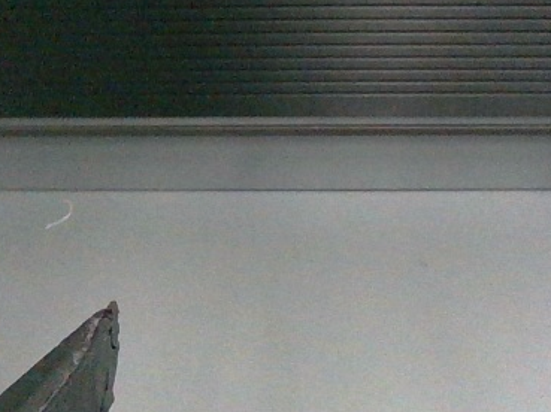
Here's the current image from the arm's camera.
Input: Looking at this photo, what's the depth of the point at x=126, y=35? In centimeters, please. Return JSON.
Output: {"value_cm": 103.2}
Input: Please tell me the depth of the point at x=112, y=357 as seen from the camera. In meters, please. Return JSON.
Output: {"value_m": 0.105}
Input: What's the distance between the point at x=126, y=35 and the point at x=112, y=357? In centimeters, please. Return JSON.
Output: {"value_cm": 100.7}
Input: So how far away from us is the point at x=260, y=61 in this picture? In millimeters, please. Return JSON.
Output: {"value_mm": 1039}
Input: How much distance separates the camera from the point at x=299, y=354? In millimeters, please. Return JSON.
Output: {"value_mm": 862}
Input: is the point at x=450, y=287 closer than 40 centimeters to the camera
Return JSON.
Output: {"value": false}
